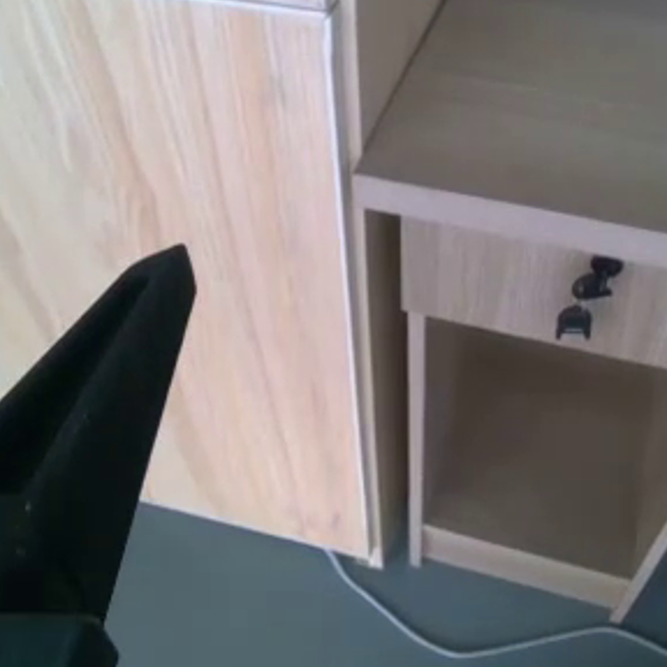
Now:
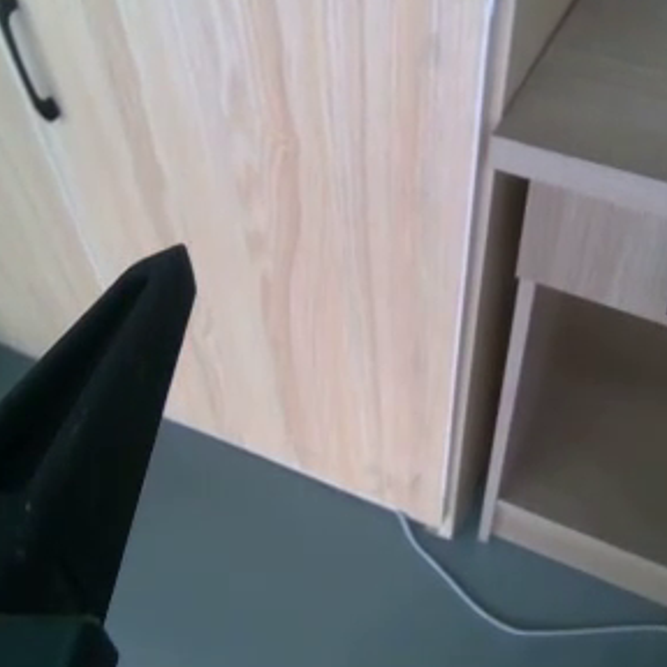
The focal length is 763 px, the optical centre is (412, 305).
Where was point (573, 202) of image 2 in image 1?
[447, 235]
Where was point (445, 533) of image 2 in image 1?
[375, 563]
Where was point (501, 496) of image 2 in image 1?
[426, 522]
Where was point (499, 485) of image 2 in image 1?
[421, 511]
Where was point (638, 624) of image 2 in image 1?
[578, 629]
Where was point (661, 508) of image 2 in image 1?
[586, 511]
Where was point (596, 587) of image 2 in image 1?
[532, 597]
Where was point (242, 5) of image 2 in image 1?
[66, 58]
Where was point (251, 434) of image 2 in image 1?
[159, 489]
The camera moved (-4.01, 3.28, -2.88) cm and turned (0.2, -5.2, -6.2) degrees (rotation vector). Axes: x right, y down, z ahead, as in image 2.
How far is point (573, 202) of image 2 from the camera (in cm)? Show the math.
Match in image 1: (447, 235)
Lens distortion: small
Corrected for the turn = (447, 235) rotated by (-0.2, 5.2, 6.2) degrees = (524, 245)
Parallax in x = 524 - 573 = -49 px
Pixels from centre = 524 - 412 = 112 px
Depth = (focal length * move right - pixels from centre * move ahead) / parallax = (763 * (-4.01) - 112 * (-2.88)) / (-49) = (-3059.63 - (-322.56)) / (-49) = -2737.07 / (-49) = 55.9 cm
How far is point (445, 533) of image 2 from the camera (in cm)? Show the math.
Match in image 1: (375, 563)
Lens distortion: small
Corrected for the turn = (375, 563) rotated by (-0.2, 5.2, 6.2) degrees = (416, 564)
Parallax in y = 564 - 533 = 31 px
Pixels from centre = 564 - 305 = 259 px
Depth = (focal length * move down - pixels from centre * move ahead) / parallax = (763 * 3.28 - 259 * (-2.88)) / 31 = (2502.64 - (-745.92)) / 31 = 3248.56 / 31 = 104.8 cm
